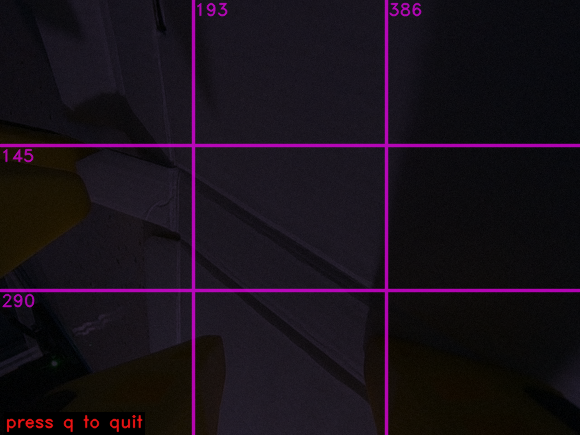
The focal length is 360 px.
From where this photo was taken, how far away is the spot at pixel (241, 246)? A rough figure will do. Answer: 118 millimeters
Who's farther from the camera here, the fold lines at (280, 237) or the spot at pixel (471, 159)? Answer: the fold lines at (280, 237)
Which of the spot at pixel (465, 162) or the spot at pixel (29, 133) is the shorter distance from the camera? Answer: the spot at pixel (465, 162)
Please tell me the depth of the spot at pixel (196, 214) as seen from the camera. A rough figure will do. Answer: 131 millimeters
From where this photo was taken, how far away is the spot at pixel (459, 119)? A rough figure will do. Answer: 64 millimeters
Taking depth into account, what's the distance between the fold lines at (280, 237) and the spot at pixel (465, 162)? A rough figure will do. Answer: 56 millimeters
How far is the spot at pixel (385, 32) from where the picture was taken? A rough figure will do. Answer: 68 millimeters
